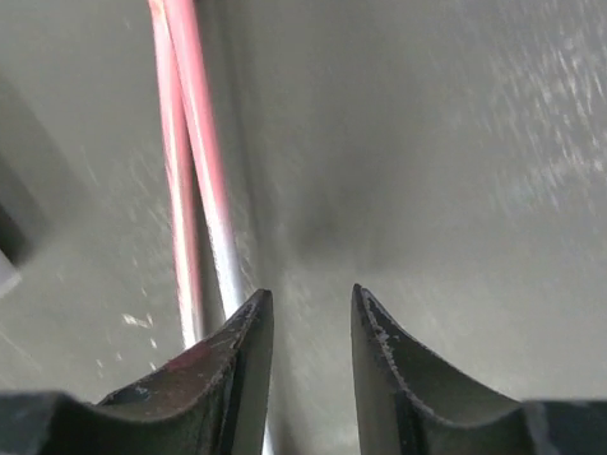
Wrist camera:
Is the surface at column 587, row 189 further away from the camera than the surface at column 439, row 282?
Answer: no
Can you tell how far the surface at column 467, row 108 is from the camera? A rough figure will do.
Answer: 13 cm
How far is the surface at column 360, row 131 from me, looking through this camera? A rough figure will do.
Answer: 14 cm
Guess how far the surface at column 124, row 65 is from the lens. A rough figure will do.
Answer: 15 cm
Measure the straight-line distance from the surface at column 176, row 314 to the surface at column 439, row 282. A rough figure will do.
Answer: 9 cm
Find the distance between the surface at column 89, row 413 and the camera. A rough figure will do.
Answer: 4 cm
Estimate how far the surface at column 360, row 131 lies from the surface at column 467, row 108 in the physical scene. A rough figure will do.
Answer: 3 cm
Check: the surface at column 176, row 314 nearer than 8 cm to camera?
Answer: no
